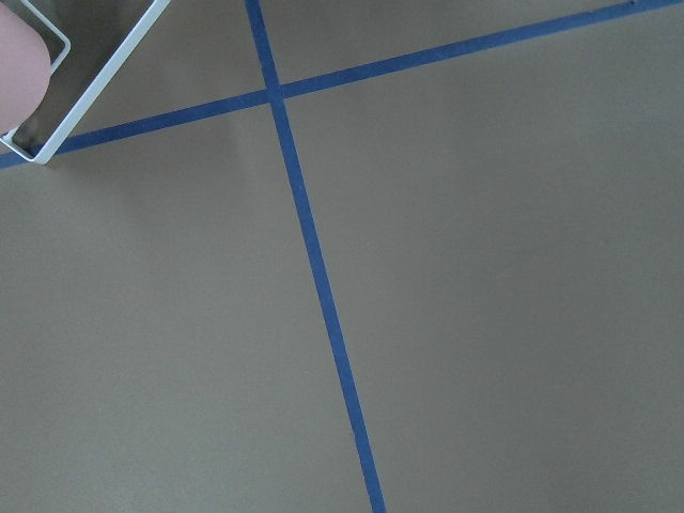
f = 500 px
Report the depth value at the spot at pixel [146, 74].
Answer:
The depth is 34.9cm.
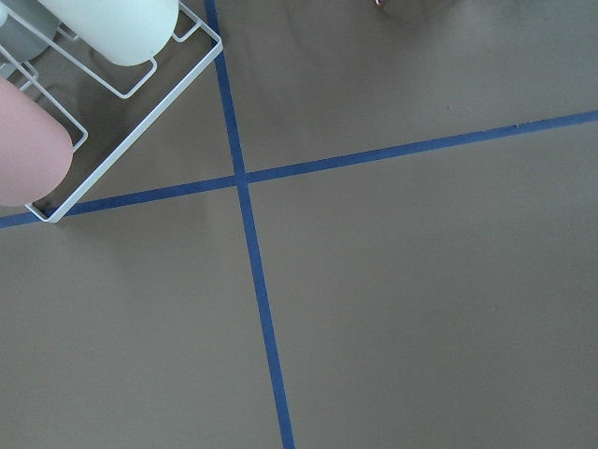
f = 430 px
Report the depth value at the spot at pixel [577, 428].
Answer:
The depth is 38.8cm.
